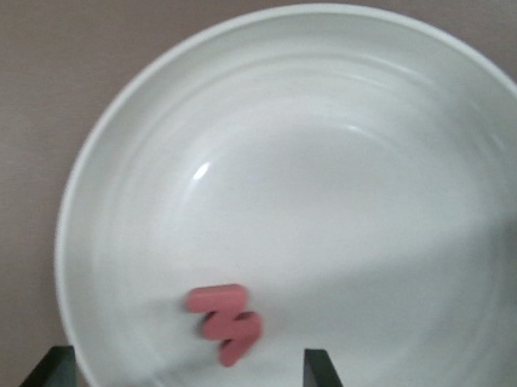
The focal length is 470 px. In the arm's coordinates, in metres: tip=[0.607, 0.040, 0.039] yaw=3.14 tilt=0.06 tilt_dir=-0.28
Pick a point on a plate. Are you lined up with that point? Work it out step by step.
Plate: pixel (332, 159)
Going straight down, the gripper lands at: (202, 329)
Offset right in the image ~ 0.054 m
Offset up in the image ~ 0.072 m
Image right, in the arm's axes = (cos(yaw), sin(yaw)) = (cos(3.14), sin(3.14)) = (-1.000, 0.002)
Image up, in the arm's axes = (-sin(yaw), cos(yaw)) = (-0.002, -1.000)
Move = offset right * image right + offset up * image up = 0.054 * (-1.000, 0.002) + 0.072 * (-0.002, -1.000) = (-0.054, -0.072) m
Goal = tip + move = (0.607, 0.040) + (-0.054, -0.072) = (0.553, -0.032) m
Length of the move = sqrt((-0.054)**2 + (-0.072)**2) = 0.090 m
Lined up (within 0.02 m)? 0.090 >= 0.02, so no
